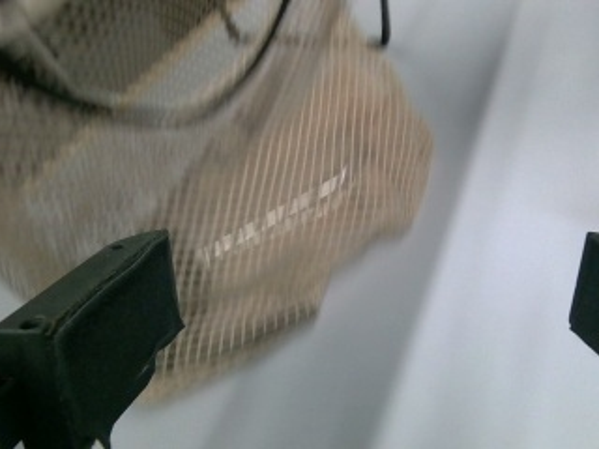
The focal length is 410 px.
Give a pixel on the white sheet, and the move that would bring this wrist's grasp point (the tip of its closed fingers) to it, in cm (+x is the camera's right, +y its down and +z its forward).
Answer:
(540, 188), offset (14.2, -3.2, 14.7)

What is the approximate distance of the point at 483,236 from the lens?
24.9cm

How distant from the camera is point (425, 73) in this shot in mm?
367

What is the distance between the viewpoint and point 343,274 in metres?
0.261

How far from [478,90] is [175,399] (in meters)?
0.325

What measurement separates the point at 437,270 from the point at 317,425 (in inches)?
4.43

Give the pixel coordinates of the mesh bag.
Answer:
(221, 204)

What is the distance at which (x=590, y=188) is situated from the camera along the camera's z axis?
24.8cm

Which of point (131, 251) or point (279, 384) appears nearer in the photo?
point (131, 251)

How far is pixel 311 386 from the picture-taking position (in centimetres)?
22.3

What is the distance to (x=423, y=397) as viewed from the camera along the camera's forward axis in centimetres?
20.3

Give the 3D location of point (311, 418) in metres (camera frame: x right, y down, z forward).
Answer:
(0.007, 0.102, 0.213)

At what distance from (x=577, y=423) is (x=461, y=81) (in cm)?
28.0

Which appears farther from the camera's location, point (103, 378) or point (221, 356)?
point (221, 356)

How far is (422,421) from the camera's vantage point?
19.6 centimetres

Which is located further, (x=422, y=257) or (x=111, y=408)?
(x=422, y=257)

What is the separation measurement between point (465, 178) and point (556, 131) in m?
0.081

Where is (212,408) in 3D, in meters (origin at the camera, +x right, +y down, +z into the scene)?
(-0.048, 0.103, 0.232)

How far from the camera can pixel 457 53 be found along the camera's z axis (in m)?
0.375
